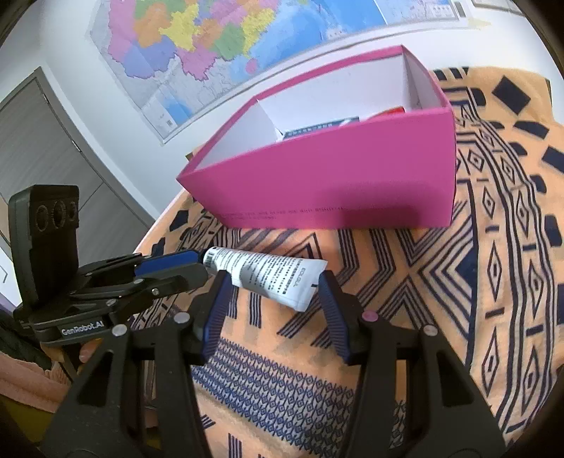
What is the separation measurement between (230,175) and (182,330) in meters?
0.16

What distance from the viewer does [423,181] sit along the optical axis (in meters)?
0.12

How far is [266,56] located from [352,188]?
1.143ft

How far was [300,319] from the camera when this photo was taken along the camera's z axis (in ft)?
0.53

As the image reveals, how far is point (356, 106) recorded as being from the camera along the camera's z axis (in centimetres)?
30.7

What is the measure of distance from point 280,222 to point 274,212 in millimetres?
18

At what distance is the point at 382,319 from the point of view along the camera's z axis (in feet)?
0.23

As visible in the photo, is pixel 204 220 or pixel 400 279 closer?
pixel 400 279

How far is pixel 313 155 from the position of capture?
0.14 m

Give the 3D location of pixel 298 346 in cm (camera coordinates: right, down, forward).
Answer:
(1.9, 9.5, 14.5)

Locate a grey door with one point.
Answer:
(46, 148)

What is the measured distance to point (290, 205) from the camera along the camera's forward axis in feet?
0.68

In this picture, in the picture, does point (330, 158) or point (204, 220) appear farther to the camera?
point (204, 220)

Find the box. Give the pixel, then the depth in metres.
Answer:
[334, 179], 0.156 metres

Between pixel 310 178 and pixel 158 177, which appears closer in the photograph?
pixel 310 178

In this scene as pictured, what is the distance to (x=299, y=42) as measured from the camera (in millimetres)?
284

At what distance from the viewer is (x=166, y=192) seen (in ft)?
3.42

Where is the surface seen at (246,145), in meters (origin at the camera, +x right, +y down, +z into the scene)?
(-0.046, -0.130, 0.358)

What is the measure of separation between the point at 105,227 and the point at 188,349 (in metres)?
1.45
